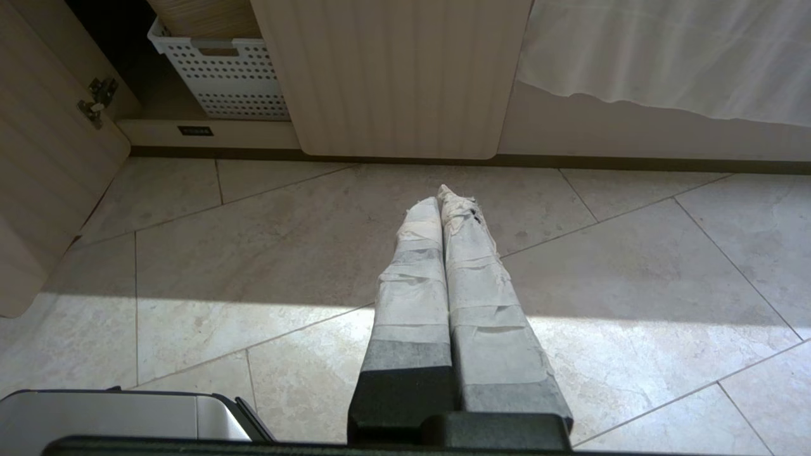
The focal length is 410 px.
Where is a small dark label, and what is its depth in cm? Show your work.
Position in the image: (187, 130)
Edge pixels: (179, 130), (211, 131)
Size in pixels = √((211 - 179)² + (131 - 130)²) = 32 px
True size ≈ 7.2 cm
Distance from the camera = focal length · true size / size in pixels = 410 · 7.2 / 32 = 92.2 cm
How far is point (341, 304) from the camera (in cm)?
76.6
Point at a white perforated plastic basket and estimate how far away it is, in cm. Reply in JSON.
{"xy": [232, 83], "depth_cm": 84.2}
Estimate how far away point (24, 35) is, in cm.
68.1
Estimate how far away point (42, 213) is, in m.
0.737
